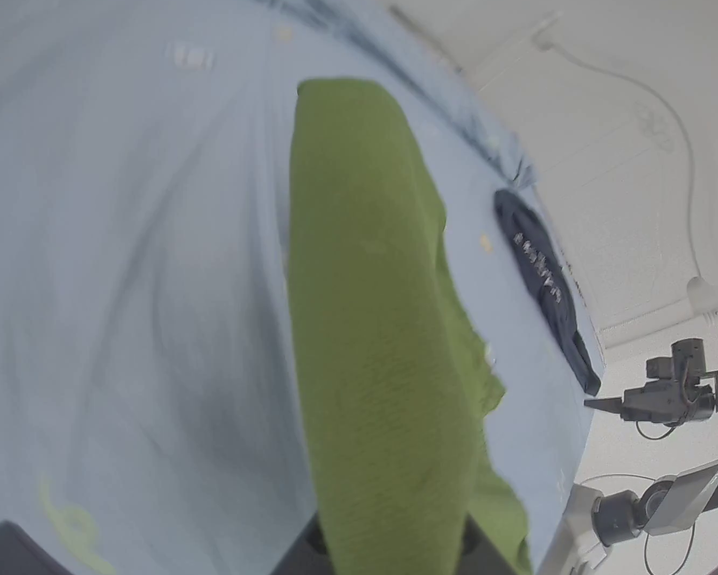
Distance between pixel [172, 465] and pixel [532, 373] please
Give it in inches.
17.2

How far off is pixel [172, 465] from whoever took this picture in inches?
4.2

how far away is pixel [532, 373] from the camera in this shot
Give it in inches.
14.2

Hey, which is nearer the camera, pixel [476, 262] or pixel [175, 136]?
pixel [175, 136]

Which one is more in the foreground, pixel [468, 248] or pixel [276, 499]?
pixel [276, 499]

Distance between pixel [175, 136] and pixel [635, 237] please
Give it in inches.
48.8

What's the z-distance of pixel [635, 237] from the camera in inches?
28.1

